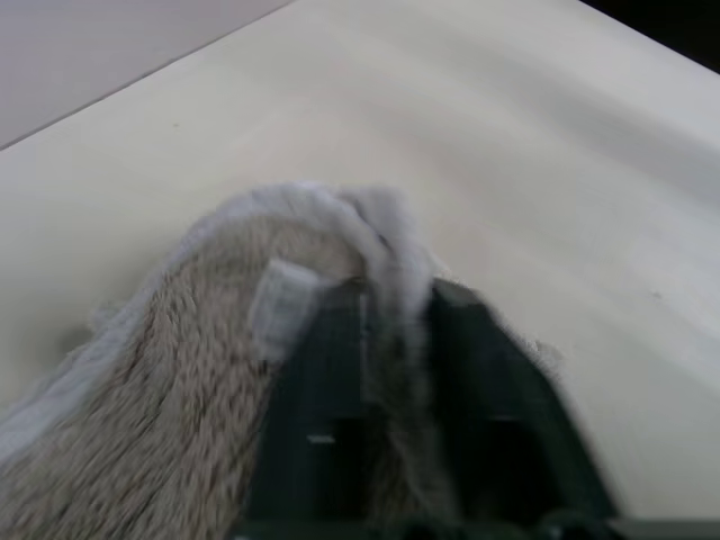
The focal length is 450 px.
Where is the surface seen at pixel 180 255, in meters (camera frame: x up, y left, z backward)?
(0.004, 0.042, -0.103)

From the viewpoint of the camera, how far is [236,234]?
10.4cm

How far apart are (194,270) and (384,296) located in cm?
4.3

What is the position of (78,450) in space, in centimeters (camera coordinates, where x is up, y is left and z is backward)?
(-3.3, 5.2, -8.1)

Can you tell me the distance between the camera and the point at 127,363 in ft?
0.30

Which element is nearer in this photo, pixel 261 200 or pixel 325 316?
pixel 325 316

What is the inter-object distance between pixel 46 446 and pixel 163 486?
26 millimetres

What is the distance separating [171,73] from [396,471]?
23.5 centimetres

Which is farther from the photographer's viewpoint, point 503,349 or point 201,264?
point 201,264

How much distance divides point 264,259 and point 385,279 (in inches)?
1.10

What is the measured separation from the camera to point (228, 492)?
0.246 feet

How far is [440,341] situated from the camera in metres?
0.08

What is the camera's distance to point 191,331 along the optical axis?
9.3 cm

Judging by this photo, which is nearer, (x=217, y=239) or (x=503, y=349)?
(x=503, y=349)

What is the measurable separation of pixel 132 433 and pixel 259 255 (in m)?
0.04

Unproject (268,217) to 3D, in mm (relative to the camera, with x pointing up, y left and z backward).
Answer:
(13, 22, -106)

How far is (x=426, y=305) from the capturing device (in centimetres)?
9.2

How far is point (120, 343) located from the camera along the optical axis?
94 mm

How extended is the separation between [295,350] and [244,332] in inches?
0.94

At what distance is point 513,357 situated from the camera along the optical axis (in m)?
0.07

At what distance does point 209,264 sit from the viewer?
0.10m
